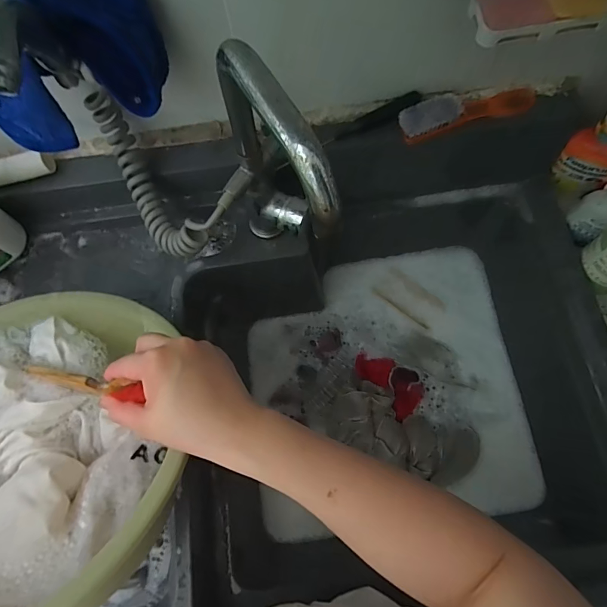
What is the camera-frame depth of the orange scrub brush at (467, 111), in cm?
52.6
